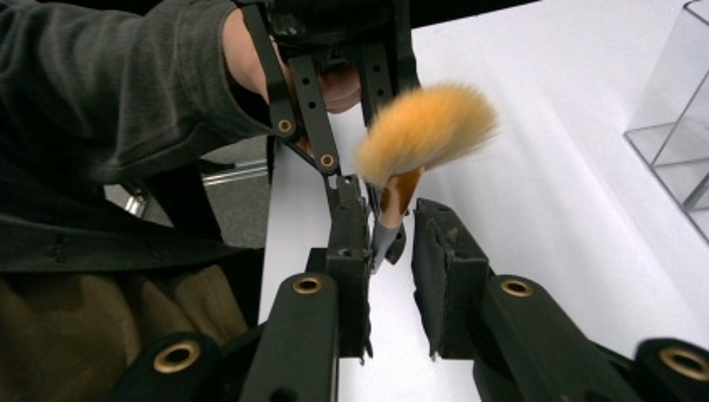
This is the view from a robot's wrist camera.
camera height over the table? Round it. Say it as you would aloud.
twenty-three centimetres
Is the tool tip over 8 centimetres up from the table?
yes
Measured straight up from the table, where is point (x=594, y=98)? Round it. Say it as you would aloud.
zero centimetres
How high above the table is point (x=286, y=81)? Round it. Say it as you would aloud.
fifteen centimetres
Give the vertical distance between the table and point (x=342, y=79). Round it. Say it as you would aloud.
thirteen centimetres
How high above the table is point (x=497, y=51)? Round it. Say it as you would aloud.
zero centimetres
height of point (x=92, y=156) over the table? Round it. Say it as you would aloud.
five centimetres
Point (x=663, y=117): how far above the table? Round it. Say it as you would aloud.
four centimetres
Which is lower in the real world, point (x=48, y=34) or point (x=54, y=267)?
point (x=54, y=267)
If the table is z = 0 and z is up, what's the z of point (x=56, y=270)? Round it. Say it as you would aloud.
two centimetres
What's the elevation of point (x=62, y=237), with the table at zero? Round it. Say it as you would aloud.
two centimetres
